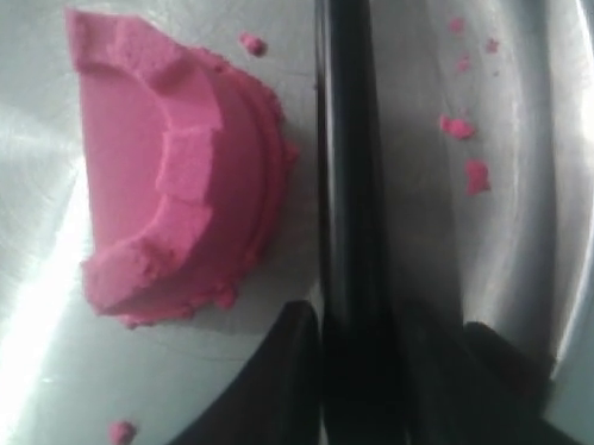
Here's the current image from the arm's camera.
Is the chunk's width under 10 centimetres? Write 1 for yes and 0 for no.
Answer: 1
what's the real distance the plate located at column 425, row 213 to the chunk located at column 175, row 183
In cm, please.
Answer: 6.4 centimetres.
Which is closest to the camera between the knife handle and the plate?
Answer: The knife handle.
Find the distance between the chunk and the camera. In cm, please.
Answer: 12.0 centimetres.
